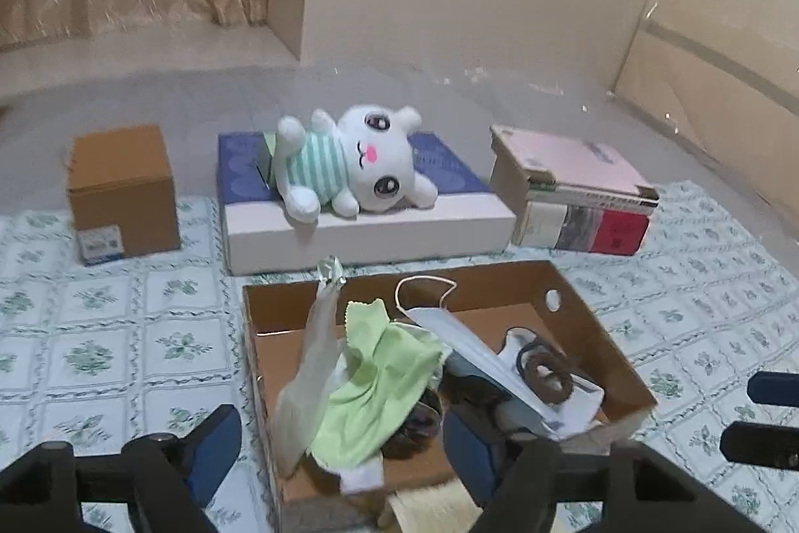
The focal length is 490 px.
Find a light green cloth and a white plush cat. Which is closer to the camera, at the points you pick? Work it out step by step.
Light green cloth: at (391, 364), depth ~ 37.1 cm
White plush cat: at (355, 164), depth ~ 50.8 cm
Comparison: 37.1 < 50.8
Answer: light green cloth
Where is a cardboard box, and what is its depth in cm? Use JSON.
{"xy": [120, 176], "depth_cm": 48.3}
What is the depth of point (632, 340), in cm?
51.4
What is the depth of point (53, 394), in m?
0.38
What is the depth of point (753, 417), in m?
0.43
